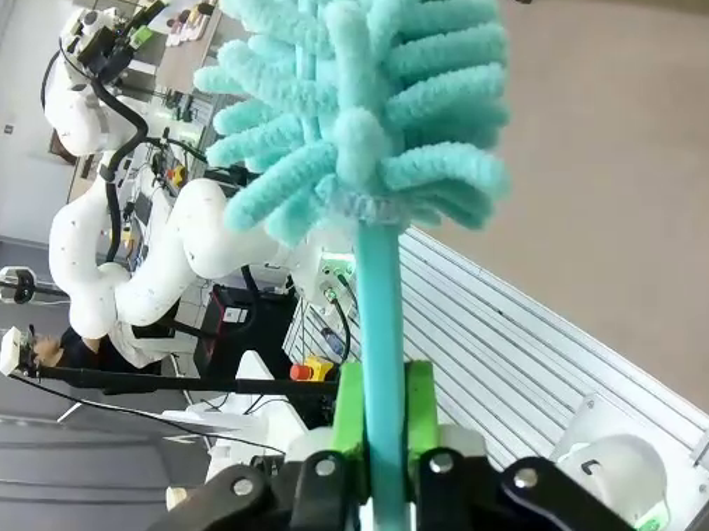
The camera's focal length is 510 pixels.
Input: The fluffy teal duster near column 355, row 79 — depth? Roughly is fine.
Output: About 9 cm.
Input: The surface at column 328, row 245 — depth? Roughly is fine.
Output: About 112 cm.
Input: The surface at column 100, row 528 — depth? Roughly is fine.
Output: About 291 cm.
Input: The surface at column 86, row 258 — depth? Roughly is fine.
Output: About 100 cm.
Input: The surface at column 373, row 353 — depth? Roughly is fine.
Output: About 11 cm.
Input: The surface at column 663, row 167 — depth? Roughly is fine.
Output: About 49 cm.
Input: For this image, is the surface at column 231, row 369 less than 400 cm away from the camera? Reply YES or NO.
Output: YES
